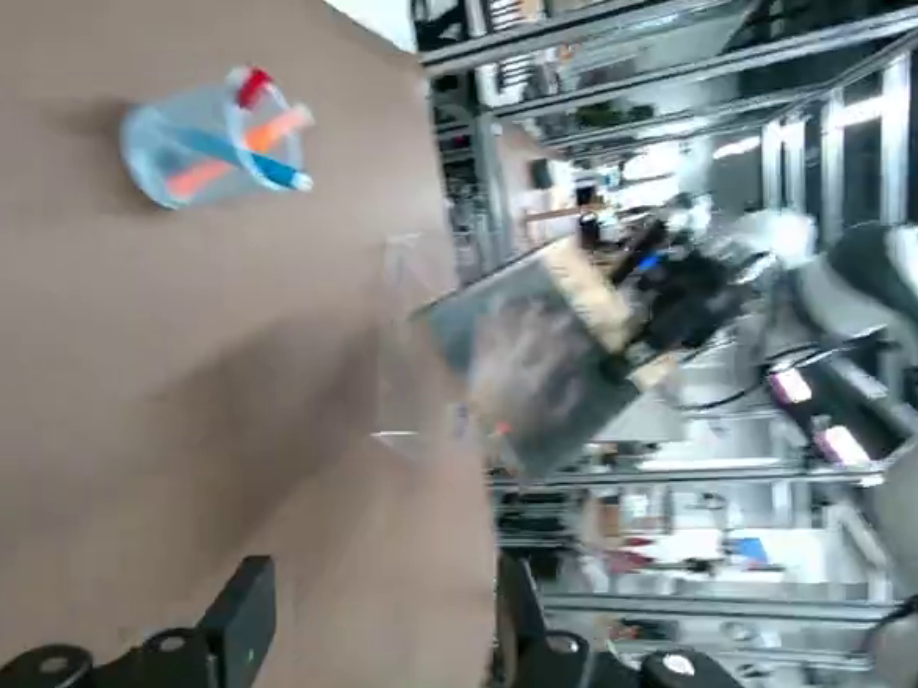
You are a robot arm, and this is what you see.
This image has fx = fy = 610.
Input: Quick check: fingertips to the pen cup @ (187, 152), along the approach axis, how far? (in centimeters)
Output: 33.2 cm.
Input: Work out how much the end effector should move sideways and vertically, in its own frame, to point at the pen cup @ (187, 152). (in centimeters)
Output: Left by 17.7 cm, then up by 18.8 cm.
